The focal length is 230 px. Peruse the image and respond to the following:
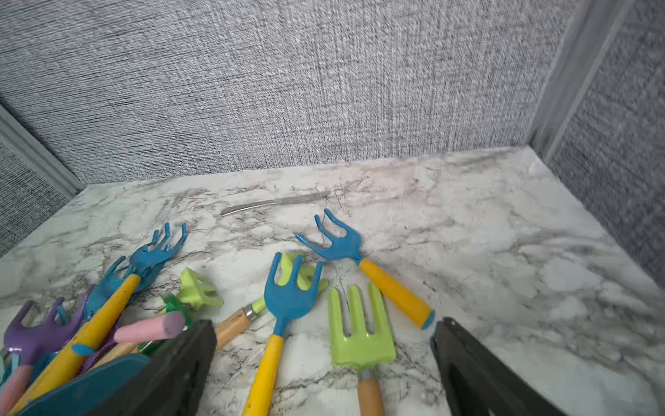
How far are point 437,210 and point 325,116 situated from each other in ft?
0.92

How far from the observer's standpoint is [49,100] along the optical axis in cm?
56.4

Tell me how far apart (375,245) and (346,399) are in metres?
0.18

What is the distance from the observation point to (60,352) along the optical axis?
11.80 inches

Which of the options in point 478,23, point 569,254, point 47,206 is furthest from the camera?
point 47,206

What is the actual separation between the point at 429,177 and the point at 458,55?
19.8 centimetres

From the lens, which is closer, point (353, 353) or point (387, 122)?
point (353, 353)

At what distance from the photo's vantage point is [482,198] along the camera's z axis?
0.38 metres

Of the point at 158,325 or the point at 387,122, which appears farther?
the point at 387,122

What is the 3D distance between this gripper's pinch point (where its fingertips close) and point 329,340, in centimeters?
21.6

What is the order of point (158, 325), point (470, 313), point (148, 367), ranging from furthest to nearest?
point (470, 313) > point (158, 325) > point (148, 367)

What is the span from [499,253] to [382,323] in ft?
0.61

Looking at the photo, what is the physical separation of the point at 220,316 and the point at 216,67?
43.0 cm

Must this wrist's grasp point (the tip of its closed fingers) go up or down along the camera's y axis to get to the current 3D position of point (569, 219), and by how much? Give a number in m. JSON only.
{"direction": "up", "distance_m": 0.027}

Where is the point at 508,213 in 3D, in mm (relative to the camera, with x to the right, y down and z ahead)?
(284, 16, 356)

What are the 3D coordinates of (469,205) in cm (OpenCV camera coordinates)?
(23.8, 0.5, 38.0)

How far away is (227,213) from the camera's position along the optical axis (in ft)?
1.57

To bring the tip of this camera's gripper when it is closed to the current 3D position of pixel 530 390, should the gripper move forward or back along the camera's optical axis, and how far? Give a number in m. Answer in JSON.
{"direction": "back", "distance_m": 0.034}

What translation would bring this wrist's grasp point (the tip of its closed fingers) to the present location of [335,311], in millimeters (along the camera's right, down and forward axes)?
(15, 79, 199)

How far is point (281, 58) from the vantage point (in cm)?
44.2

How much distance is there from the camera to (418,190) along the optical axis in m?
0.43

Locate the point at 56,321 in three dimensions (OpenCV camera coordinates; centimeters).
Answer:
(-41.3, 17.4, 35.9)

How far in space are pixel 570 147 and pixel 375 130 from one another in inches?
13.00

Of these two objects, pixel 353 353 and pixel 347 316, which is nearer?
pixel 353 353

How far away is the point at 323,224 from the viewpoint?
16.27 inches

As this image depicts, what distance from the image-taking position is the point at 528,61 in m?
0.39

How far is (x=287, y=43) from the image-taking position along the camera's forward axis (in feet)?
1.40
